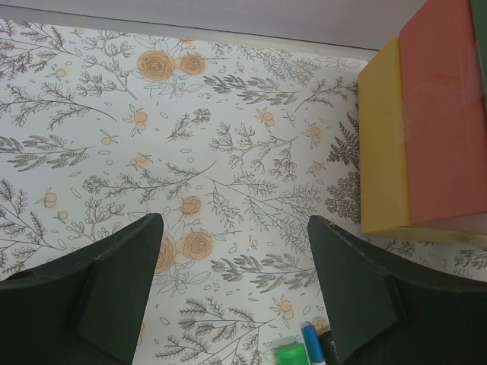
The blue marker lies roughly 199 mm from the fingertips.
